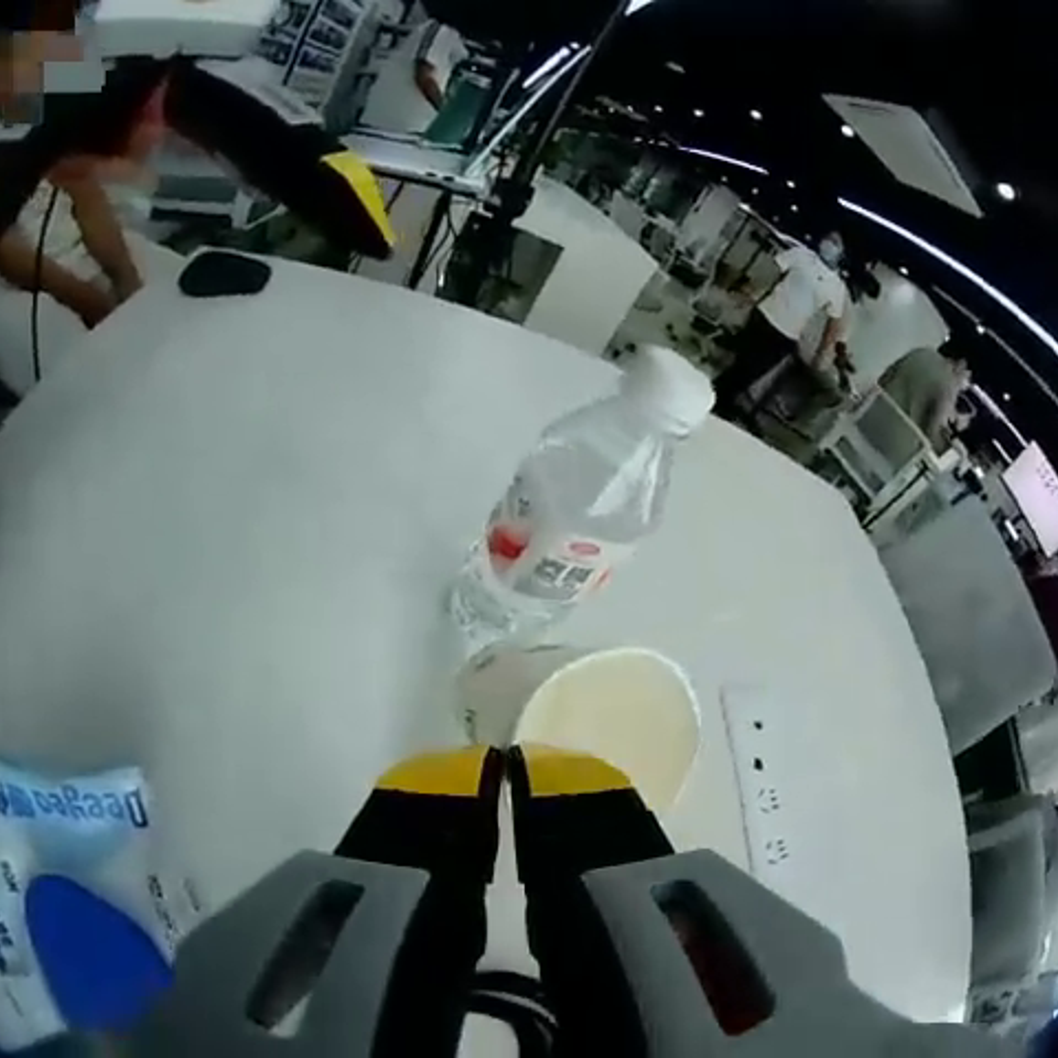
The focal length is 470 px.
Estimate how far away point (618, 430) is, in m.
0.165
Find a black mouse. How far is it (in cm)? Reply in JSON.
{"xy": [223, 272], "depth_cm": 37.9}
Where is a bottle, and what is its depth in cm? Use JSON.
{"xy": [576, 530], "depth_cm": 18.2}
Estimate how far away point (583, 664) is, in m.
0.126
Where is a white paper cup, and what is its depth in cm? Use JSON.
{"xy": [609, 724], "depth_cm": 12.5}
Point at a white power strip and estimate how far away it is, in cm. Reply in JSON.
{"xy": [763, 783], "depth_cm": 27.9}
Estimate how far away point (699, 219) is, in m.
3.954
